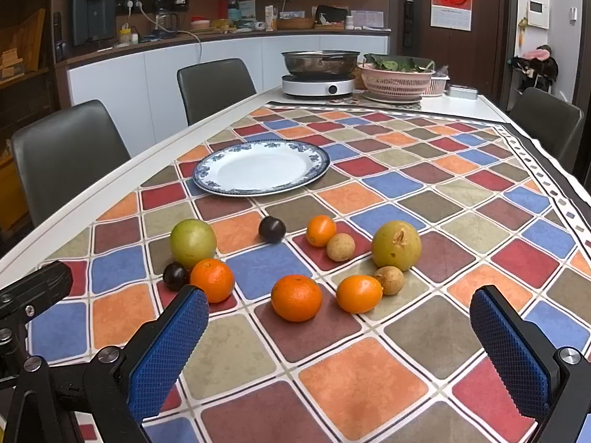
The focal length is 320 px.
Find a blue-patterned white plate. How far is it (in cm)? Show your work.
Position in the image: (261, 166)
Edges: (192, 175), (329, 160)
Size in pixels = sqrt((329 - 192)^2 + (175 - 160)^2) = 138 px
Real size: about 21.5 cm
Depth = focal length * real size / size in pixels = 320 * 21.5 / 138 = 49.9 cm
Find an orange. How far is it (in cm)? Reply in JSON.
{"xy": [296, 294], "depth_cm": 22.6}
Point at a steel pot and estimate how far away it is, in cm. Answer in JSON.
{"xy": [327, 64], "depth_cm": 90.2}
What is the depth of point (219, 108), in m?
1.056
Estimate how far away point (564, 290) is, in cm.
25.6
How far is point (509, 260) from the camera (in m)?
0.303
